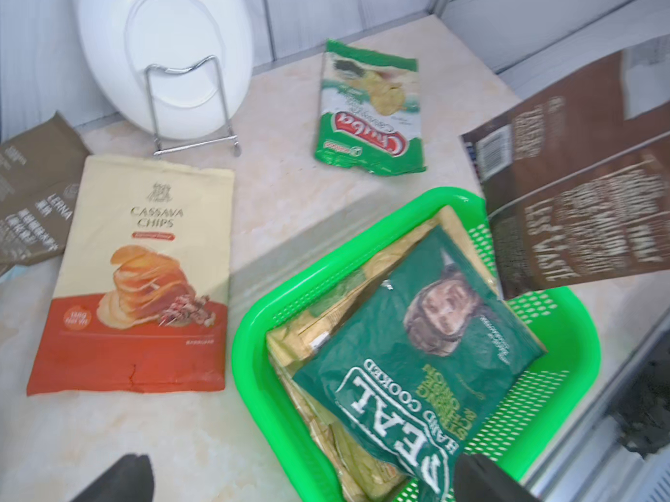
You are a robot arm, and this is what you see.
the cream-and-orange bag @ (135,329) horizontal side vs hand - left
the cream-and-orange bag depth (from camera) - 362 mm
